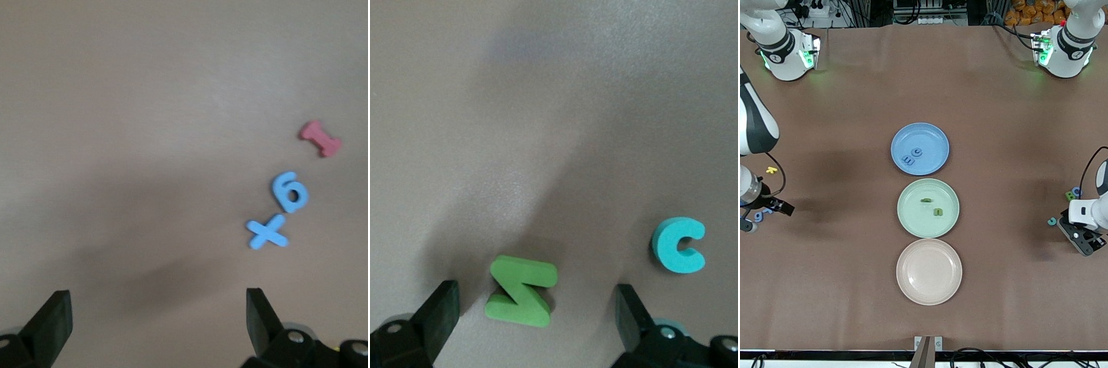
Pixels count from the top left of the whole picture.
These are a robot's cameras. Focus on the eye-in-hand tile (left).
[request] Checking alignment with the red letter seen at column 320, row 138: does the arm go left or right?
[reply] Right.
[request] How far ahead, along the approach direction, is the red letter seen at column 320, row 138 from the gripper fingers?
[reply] 9.1 cm.
